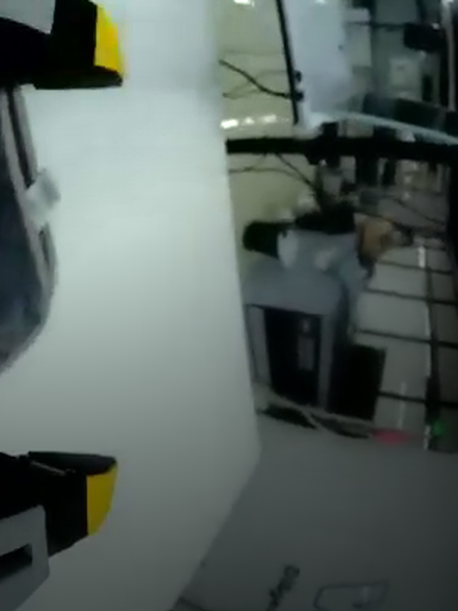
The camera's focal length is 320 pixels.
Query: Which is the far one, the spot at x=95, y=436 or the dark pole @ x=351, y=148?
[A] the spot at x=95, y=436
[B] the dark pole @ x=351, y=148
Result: B
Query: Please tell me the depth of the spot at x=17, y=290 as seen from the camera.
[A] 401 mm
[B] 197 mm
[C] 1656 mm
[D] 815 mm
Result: B
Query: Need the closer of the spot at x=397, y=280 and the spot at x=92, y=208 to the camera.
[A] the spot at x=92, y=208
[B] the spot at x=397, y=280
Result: A
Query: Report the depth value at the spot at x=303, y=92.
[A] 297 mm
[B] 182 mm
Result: A
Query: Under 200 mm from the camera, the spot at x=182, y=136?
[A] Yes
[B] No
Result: B
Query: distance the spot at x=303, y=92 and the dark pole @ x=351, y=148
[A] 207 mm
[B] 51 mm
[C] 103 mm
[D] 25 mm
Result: A
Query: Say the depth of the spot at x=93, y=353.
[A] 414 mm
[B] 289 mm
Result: B
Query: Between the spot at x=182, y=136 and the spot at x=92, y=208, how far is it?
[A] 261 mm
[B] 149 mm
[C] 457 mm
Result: B
